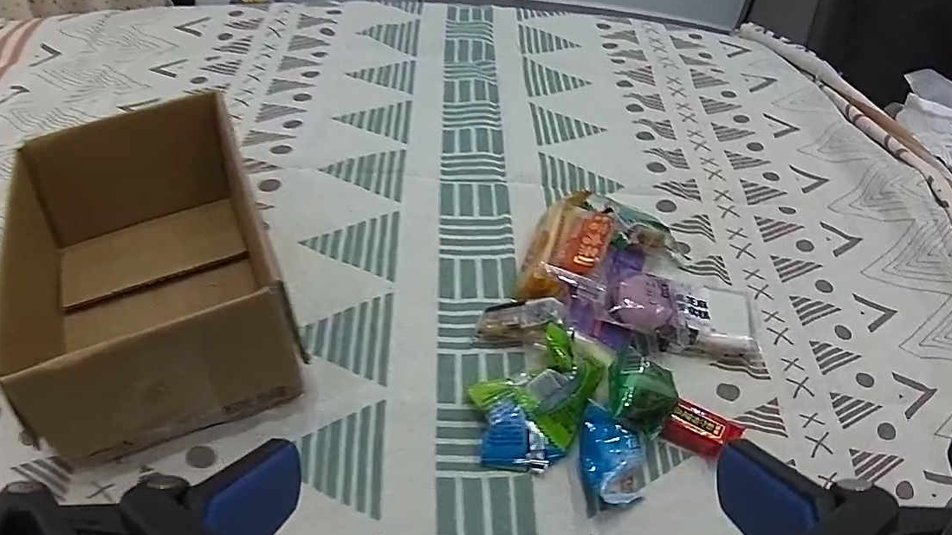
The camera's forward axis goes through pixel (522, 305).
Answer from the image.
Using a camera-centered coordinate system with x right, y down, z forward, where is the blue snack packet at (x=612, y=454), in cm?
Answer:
(5.4, 8.6, 33.3)
